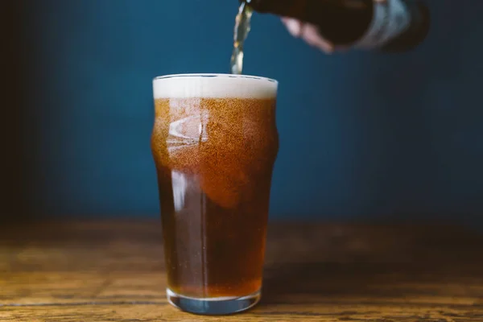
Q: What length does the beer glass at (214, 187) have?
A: At its longest, the beer glass at (214, 187) measures roughly 15.5 cm.
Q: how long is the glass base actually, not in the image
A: Along its longest axis, the glass base measures 5.7 cm.
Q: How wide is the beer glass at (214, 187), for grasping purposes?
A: The beer glass at (214, 187) has a width of 7.1 cm.
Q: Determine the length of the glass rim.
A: The true length of the glass rim, not its pixel size, is 7.9 cm.
